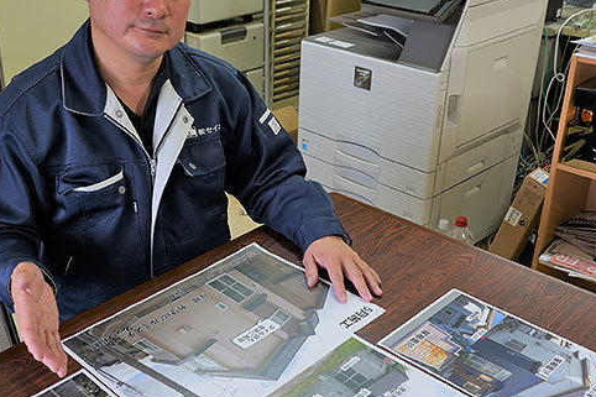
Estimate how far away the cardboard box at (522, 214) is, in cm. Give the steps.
Edge pixels: (546, 168), (501, 257)
True size ≈ 36.0 cm
Size in pixels = √((546 − 501)² + (257 − 168)²) = 100 px
Focal length ≈ 670 px
Distance = focal length × true size / size in pixels = 670 × 36.0 / 100 = 241.2 cm
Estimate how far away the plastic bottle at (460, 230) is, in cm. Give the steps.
Edge pixels: (448, 231), (473, 241)
True size ≈ 9.9 cm
Size in pixels = √((473 − 448)² + (241 − 231)²) = 27 px
Distance = focal length × true size / size in pixels = 670 × 9.9 / 27 = 245.7 cm
